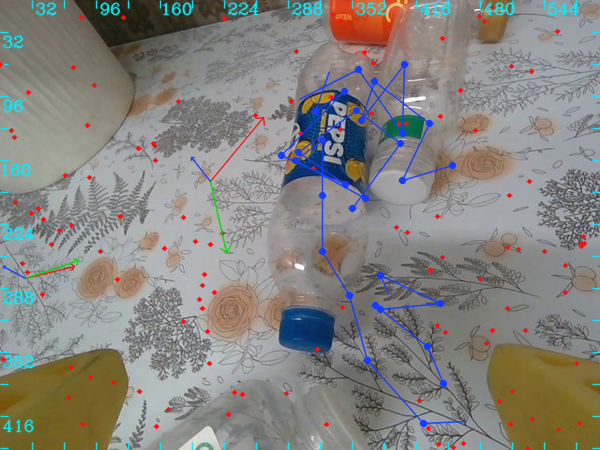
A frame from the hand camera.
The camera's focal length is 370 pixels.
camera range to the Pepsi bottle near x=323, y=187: 0.22 metres
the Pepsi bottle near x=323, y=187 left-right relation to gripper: Right
